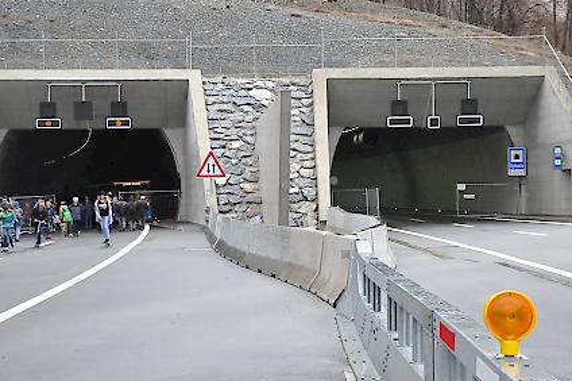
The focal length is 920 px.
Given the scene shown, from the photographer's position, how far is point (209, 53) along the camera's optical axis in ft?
146

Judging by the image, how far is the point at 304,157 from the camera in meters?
38.8

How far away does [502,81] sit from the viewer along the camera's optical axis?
132 ft

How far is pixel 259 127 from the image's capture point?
3903cm

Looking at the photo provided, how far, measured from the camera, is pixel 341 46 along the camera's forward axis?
4800cm

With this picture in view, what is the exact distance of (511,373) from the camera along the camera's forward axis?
352 cm

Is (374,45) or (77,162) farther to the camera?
(77,162)

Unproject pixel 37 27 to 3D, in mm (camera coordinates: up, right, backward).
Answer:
(9598, -14676, -53702)

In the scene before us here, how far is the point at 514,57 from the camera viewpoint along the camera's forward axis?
4563cm

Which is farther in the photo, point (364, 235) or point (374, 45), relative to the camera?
point (374, 45)

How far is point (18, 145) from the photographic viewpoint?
157 ft

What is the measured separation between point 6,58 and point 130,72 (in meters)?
6.86

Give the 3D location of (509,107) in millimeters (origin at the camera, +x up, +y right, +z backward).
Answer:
(3716, 9976, -41968)

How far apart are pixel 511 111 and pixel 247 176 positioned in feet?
40.9

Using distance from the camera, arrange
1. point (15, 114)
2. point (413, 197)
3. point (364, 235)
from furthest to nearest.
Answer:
point (413, 197) > point (15, 114) > point (364, 235)

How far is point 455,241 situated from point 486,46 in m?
22.2

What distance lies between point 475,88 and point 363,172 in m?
24.6

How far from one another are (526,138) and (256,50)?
521 inches

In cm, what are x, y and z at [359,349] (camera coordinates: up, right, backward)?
(-164, 76, -962)

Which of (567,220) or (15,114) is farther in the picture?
(15,114)

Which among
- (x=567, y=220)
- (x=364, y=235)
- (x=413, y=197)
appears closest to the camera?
(x=364, y=235)

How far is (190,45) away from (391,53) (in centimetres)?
950

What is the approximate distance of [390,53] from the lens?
4355 cm
